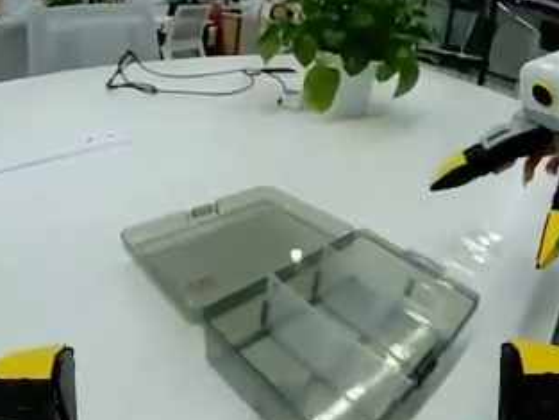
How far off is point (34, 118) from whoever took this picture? 22.1 inches from the camera.
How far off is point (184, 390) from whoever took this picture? 8.2 inches from the camera.
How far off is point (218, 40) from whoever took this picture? 152.0 inches from the camera.
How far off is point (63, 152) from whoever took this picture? 18.0 inches from the camera.
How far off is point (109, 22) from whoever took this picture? 39.1 inches from the camera.
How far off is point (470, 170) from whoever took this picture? 13.2 inches from the camera.
